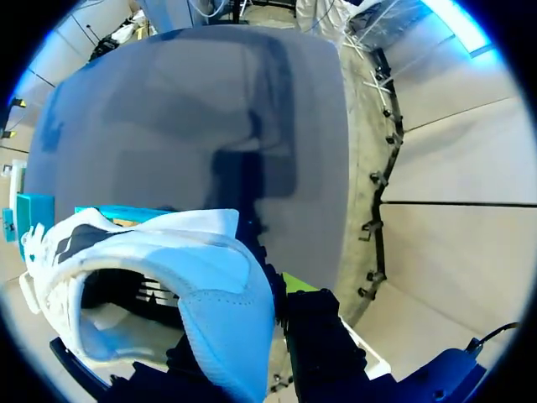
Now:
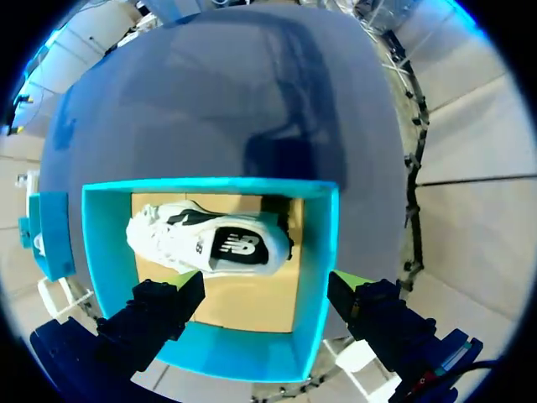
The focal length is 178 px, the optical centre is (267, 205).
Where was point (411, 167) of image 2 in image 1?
[378, 184]
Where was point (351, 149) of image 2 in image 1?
[293, 185]
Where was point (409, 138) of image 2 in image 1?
[380, 156]
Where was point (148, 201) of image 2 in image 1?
hidden
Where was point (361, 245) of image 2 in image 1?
[297, 265]
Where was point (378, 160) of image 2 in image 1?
[320, 194]
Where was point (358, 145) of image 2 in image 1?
[301, 181]
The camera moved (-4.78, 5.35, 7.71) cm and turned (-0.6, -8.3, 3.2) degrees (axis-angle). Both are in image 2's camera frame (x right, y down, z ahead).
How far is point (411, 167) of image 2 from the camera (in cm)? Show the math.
Match in image 1: (378, 184)
Lens distortion: too large to triangulate
Depth ≈ 102.2 cm
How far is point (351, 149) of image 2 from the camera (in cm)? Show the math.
Match in image 1: (293, 185)
Lens distortion: too large to triangulate
Depth ≈ 30.0 cm
